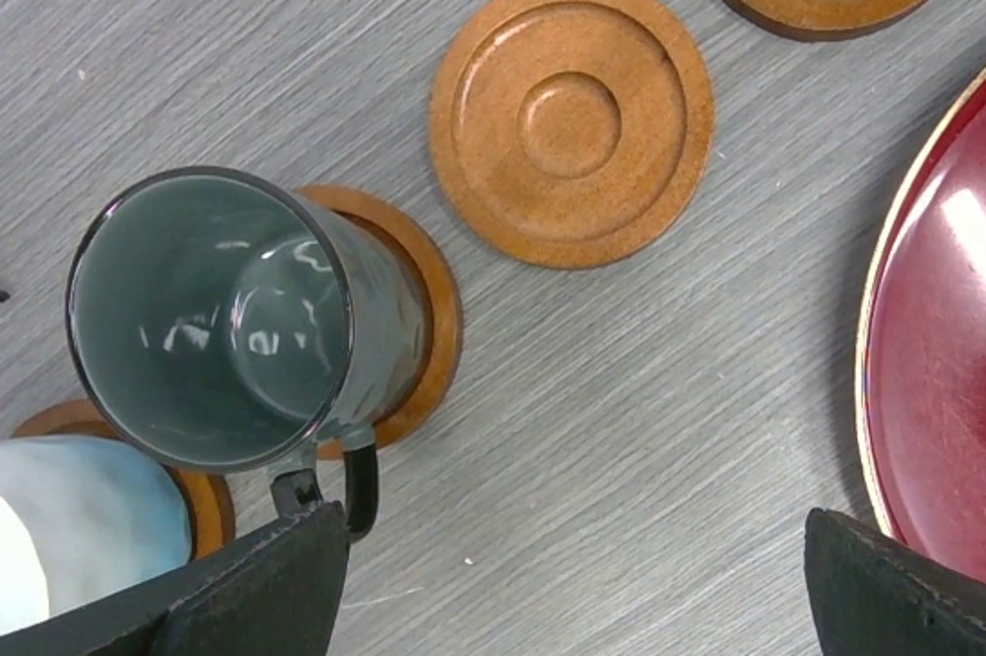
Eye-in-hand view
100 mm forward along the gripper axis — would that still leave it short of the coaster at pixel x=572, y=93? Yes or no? yes
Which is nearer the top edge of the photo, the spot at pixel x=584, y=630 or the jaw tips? the jaw tips
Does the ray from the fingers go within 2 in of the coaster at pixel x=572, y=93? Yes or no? yes
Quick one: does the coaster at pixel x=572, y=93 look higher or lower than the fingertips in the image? higher
